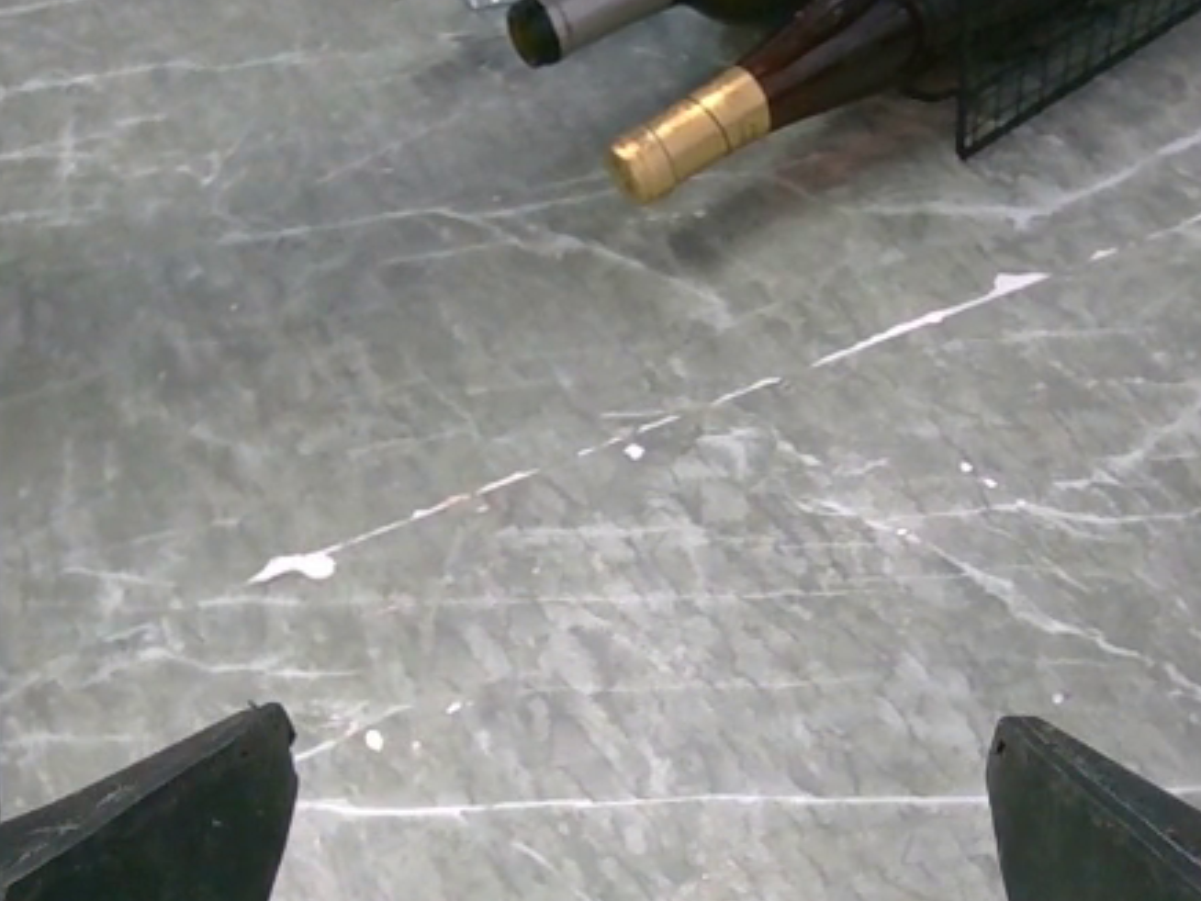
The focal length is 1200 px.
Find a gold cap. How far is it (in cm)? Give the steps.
Pixel: (720, 117)
Endpoints: (619, 181), (761, 93)
Size in pixels = √((761 − 619)² + (181 − 93)²) = 167 px
Actual size ≈ 6.7 cm
Distance from the camera = focal length × actual size ÷ size in pixels = 1200 × 6.7 ÷ 167 = 48.1 cm
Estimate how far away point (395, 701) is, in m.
0.413
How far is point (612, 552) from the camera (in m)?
0.430
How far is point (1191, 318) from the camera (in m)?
0.447
